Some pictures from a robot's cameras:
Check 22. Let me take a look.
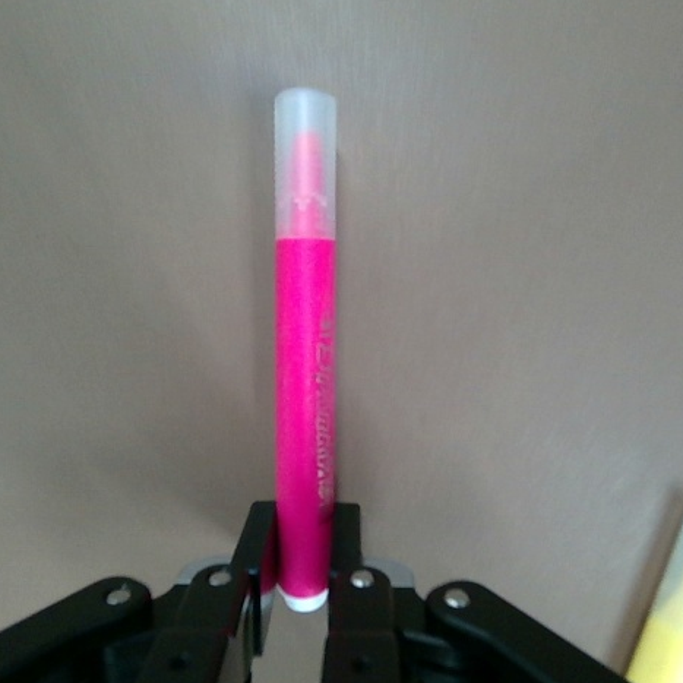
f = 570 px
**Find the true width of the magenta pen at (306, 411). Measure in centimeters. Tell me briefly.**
The magenta pen at (306, 411) has a width of 1.5 centimetres.

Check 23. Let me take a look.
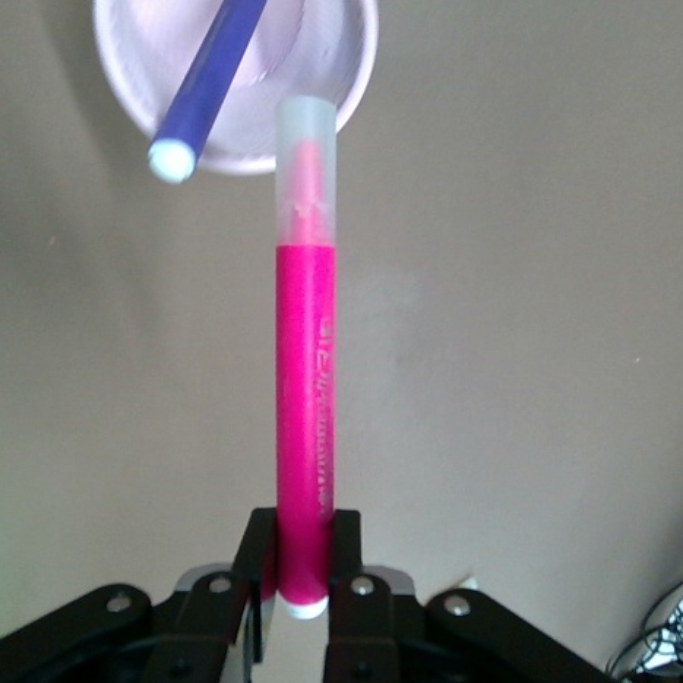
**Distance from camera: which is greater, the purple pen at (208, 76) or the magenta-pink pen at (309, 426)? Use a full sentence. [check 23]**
Between the purple pen at (208, 76) and the magenta-pink pen at (309, 426), the object deeper in the scene is the purple pen.

